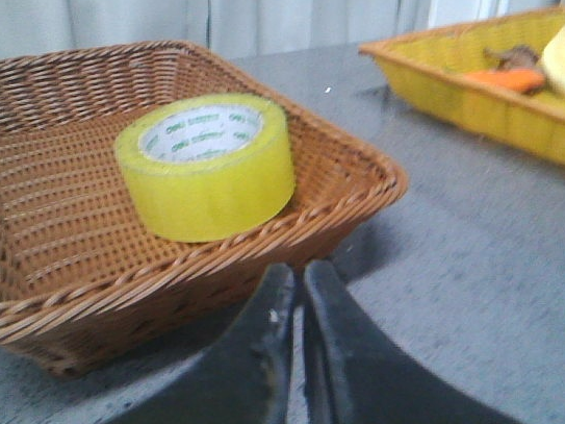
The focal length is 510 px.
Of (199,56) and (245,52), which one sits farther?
(245,52)

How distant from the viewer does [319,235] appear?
0.851ft

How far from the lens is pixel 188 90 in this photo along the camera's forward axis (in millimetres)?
491

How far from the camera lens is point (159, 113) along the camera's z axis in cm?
35.8

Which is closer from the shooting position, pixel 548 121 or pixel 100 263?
pixel 100 263

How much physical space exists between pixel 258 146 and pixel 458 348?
0.155m

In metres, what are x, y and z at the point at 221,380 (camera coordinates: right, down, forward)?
(-0.008, 0.022, 0.069)

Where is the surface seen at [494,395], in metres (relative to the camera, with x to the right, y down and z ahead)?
(0.101, 0.086, 0.249)

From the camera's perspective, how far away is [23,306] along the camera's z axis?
0.648ft

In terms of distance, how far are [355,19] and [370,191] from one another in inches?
22.14

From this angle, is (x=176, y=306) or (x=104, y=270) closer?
(x=176, y=306)

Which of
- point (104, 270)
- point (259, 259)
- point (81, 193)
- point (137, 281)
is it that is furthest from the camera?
point (81, 193)

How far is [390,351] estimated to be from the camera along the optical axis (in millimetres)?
77

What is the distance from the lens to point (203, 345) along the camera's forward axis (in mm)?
270

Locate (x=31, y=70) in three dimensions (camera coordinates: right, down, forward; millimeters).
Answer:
(-218, -123, 449)

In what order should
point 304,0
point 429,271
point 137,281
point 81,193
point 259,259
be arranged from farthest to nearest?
point 304,0 → point 81,193 → point 429,271 → point 259,259 → point 137,281

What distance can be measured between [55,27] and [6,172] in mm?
255

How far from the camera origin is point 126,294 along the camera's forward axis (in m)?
0.210

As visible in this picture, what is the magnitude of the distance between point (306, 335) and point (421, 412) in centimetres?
5.3

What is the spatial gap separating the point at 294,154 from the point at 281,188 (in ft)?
0.183

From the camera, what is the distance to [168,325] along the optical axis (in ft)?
0.878

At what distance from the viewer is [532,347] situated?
0.897ft

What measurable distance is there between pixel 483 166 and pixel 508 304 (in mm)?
172
